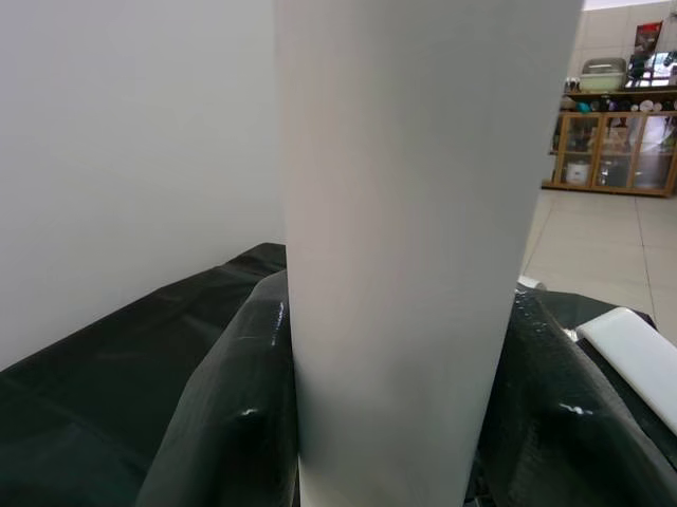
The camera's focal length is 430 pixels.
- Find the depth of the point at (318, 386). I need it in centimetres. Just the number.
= 6.3
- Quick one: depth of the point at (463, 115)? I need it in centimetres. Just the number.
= 5.5
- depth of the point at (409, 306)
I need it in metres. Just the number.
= 0.055
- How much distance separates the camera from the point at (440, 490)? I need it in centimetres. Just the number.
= 6.8
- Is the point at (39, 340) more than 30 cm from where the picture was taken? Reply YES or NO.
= YES
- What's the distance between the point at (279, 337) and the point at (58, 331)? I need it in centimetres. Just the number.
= 59.9
